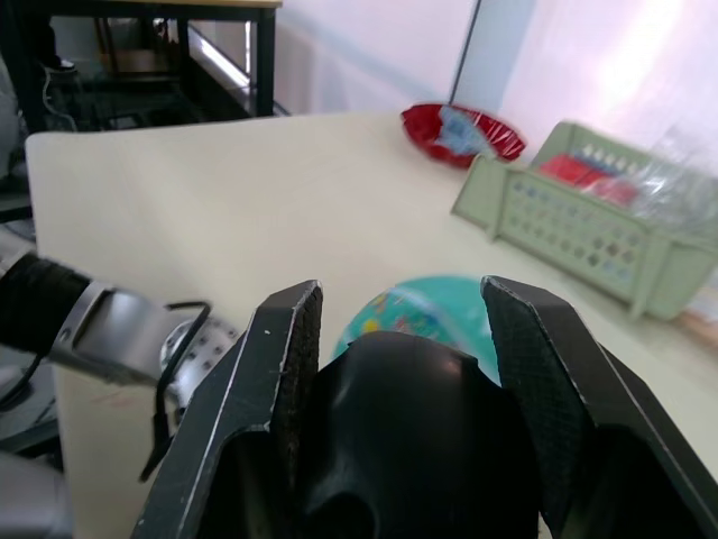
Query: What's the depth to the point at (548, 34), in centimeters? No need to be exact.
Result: 82
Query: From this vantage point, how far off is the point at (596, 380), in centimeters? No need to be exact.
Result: 6
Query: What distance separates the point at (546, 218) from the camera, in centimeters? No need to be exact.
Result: 55
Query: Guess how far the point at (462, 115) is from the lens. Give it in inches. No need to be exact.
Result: 33
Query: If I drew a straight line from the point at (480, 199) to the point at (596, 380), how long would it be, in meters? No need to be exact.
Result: 0.57
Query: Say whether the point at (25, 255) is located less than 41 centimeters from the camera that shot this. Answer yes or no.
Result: Yes.
